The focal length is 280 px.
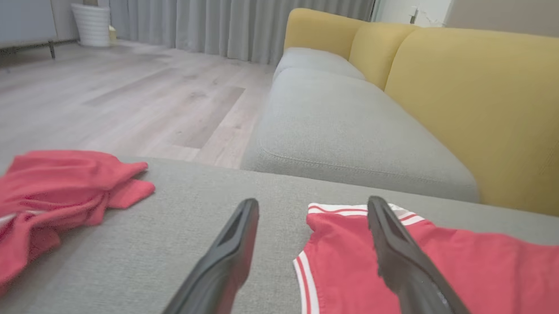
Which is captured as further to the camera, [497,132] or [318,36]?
[318,36]

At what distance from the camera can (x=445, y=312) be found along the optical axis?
5.4 centimetres

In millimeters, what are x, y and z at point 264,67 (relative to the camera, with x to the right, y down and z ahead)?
(-167, -1066, 3450)

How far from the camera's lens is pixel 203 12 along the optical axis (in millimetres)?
3531

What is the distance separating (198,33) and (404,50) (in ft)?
9.671

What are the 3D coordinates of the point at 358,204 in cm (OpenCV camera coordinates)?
(11.1, 6.6, 37.3)

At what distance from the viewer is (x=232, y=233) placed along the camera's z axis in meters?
0.087

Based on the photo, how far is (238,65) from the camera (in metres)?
3.303

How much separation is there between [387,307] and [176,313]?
7.82 inches

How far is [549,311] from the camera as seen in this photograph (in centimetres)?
21.6

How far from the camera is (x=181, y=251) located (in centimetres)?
26.4

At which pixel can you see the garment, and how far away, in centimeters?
(514, 300), 21.7 centimeters

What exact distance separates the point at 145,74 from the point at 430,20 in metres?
2.107

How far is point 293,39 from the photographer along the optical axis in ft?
8.881

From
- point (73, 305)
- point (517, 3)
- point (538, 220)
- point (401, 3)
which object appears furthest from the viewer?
point (401, 3)

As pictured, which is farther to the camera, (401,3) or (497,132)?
(401,3)

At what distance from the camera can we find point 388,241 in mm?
77

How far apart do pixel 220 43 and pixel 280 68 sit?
2.246m
